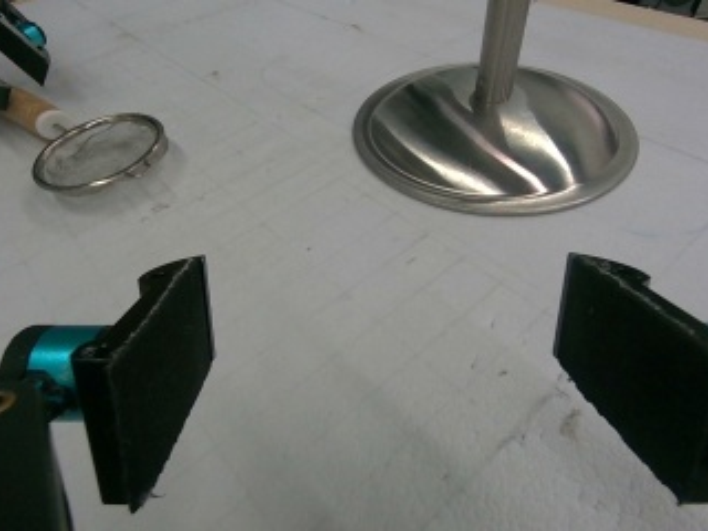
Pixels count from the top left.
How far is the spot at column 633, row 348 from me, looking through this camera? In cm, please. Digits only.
8.4

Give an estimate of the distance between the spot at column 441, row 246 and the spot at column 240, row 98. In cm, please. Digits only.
18.2

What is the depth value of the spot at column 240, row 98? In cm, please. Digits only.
30.9

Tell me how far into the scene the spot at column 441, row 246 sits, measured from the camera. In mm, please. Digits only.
206

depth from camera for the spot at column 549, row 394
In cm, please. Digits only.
15.7

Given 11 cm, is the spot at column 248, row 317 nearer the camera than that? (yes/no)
no

